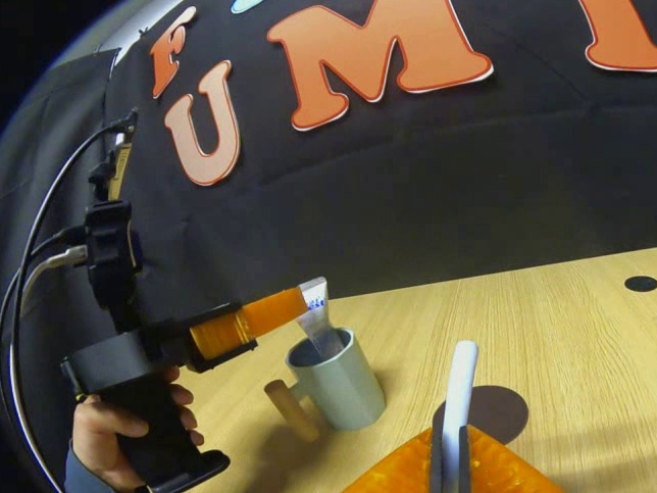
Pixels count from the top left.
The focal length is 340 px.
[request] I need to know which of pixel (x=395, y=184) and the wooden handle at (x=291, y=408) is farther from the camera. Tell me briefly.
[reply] Farther: pixel (x=395, y=184)
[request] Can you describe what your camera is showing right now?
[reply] A hand holds a black gripper device with orange fingers by a pale mug on a light wooden table, with large orange letters on a black backdrop behind.
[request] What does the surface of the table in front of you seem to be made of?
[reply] Light-coloured wood
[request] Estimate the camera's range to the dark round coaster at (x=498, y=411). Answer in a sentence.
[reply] The depth is 8.8 inches.
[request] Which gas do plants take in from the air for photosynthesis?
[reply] Carbon dioxide
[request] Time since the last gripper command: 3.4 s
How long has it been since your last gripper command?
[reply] 3.4 seconds
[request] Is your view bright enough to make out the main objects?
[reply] Yes, the main objects are lit well enough to make out clearly.
